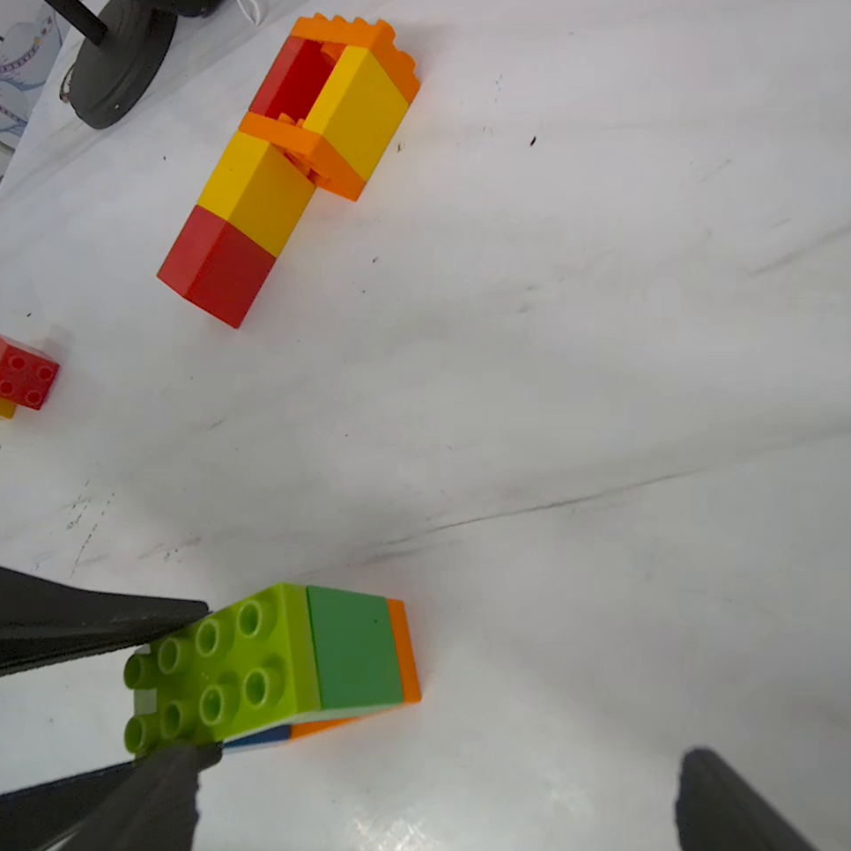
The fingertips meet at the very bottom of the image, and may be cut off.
Input: How far is the fingertip position from the green brick near (351, 617)? Use centimetres.
Output: ~8 centimetres
